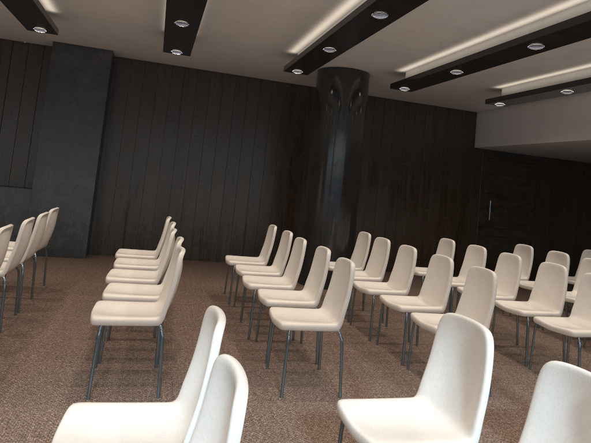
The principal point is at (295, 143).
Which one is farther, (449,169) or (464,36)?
(449,169)

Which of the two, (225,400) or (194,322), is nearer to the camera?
(225,400)

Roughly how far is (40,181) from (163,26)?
315 cm

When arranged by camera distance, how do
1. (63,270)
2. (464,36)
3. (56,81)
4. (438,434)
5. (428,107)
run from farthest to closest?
(428,107) → (56,81) → (63,270) → (464,36) → (438,434)

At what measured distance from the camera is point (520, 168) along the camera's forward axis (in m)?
10.1

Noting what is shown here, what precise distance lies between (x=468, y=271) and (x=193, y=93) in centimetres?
557

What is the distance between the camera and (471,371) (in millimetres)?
2190

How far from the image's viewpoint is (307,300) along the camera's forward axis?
4.18m

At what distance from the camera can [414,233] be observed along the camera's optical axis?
937 cm

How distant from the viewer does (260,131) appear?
8680 mm

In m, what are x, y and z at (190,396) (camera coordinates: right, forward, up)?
(-0.42, 2.01, -1.01)

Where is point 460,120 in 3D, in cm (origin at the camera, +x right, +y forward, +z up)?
(319, 975, 44)

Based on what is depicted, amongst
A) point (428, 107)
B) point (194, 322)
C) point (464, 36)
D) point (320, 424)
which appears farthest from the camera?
point (428, 107)

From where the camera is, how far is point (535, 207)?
1009cm

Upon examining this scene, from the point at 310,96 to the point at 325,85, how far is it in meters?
1.60

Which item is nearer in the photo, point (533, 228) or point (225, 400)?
point (225, 400)

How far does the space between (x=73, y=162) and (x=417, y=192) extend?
5928 millimetres

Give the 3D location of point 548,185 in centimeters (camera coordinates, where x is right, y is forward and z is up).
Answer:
(510, 1021, -85)

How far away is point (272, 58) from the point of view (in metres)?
7.20

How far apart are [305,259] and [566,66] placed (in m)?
4.21

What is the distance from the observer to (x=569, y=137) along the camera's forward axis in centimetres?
755

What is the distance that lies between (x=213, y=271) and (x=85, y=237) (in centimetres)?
197

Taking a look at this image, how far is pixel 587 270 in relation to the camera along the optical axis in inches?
236
